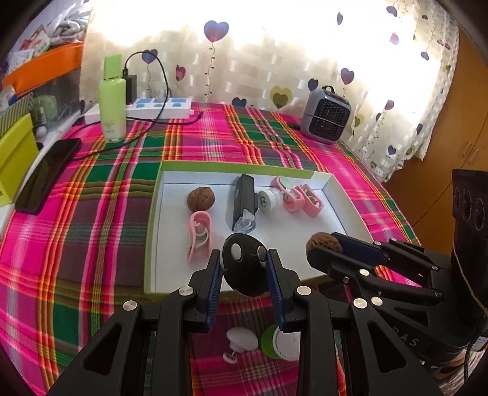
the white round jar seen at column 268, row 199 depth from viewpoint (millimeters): 207
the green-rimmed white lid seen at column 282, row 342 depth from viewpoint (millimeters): 106
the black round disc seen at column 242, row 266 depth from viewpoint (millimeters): 107
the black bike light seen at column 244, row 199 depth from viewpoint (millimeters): 192
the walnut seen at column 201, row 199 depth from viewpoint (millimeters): 186
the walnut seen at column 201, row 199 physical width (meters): 0.030
